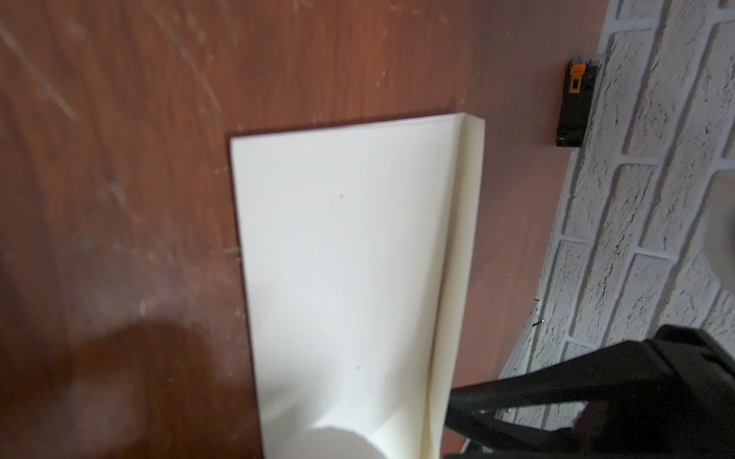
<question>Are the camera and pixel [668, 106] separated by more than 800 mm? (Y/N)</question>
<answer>N</answer>
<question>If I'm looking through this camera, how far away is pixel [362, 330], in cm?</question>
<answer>11.1 cm</answer>
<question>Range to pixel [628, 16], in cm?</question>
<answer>52.2 cm</answer>
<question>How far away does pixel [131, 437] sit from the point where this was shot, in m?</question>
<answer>0.054 m</answer>
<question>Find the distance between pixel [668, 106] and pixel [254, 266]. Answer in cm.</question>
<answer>61.3 cm</answer>
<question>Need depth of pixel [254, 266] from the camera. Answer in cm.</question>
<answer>7.1 cm</answer>
